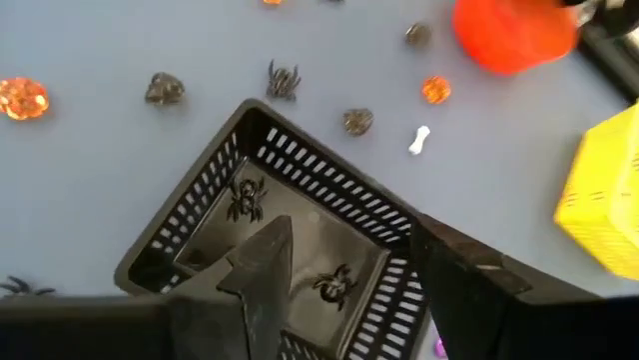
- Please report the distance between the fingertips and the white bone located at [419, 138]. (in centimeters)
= 19.1
